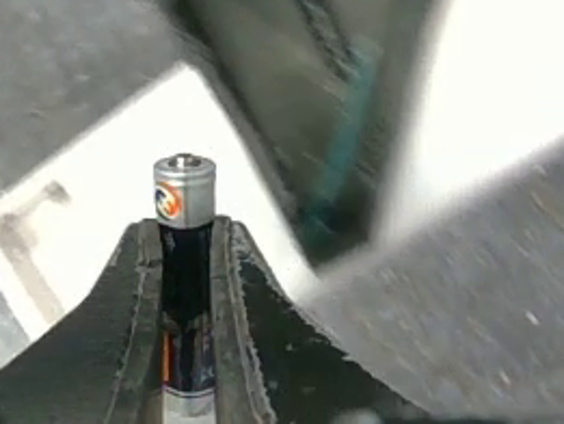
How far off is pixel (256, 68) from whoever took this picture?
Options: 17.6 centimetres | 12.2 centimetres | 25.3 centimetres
17.6 centimetres

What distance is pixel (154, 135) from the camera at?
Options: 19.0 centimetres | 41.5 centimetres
19.0 centimetres

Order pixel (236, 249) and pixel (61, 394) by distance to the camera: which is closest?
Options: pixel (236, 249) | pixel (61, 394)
pixel (61, 394)

